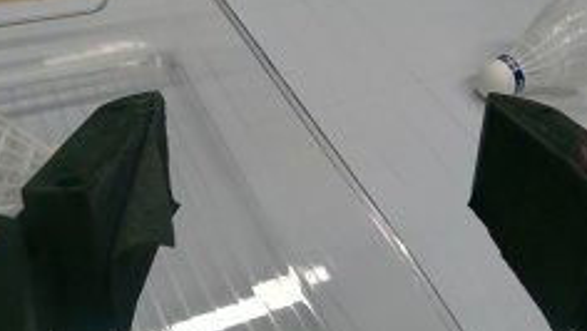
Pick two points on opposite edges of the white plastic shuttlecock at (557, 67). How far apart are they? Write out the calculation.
True size ~ 4.9 cm
Edges: (526, 36), (579, 89)
Apparent size = sqrt((579 - 526)**2 + (89 - 36)**2) = 75 px
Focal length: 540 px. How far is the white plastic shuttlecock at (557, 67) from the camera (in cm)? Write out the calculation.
Distance = focal length * true size / apparent size = 540 * 4.9 / 75 = 35.3 cm
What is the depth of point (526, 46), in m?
0.330
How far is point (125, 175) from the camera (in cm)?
8.8
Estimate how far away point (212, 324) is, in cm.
21.6
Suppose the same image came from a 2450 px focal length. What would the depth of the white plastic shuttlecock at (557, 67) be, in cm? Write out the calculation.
Distance = focal length * true size / apparent size = 2450 * 4.9 / 75 = 160.1 cm
